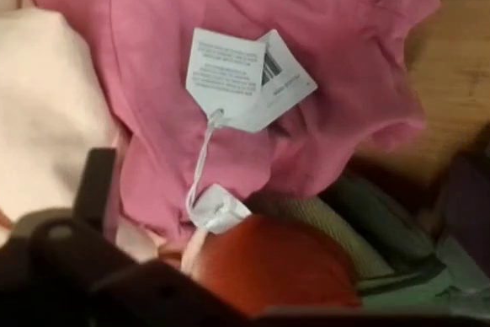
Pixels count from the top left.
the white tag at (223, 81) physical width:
3.2 centimetres
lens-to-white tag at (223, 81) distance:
25.5 centimetres
